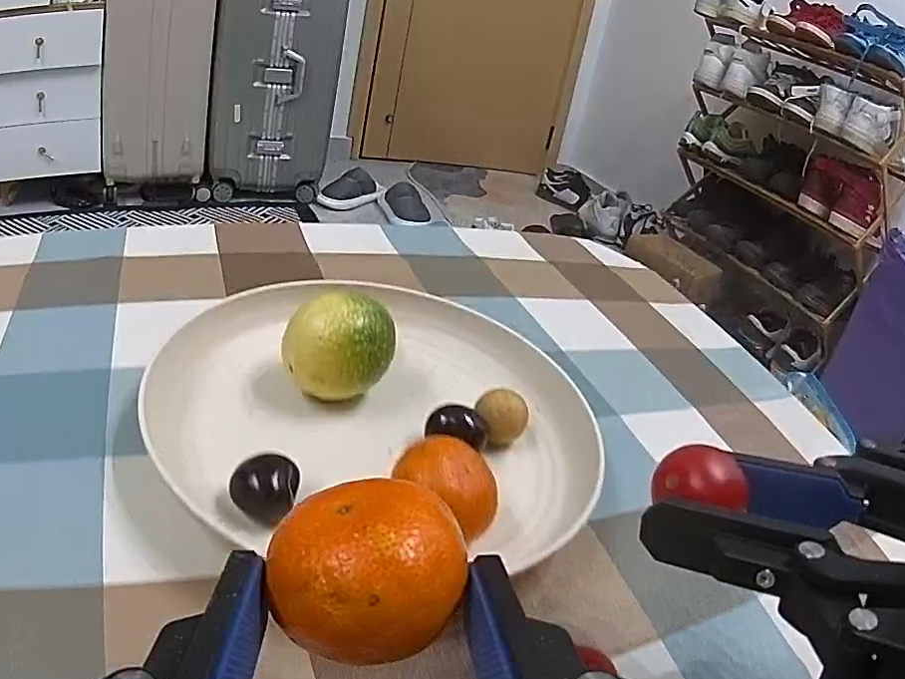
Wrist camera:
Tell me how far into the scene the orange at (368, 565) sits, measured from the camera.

0.108 m or so.

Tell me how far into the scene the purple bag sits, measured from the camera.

0.990 m or so.

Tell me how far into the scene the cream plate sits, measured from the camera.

0.273 m or so.

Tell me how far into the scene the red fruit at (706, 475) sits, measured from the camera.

0.150 m or so.

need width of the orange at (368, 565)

0.039 m, roughly.

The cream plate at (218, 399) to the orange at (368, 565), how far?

I'd say 0.180 m.

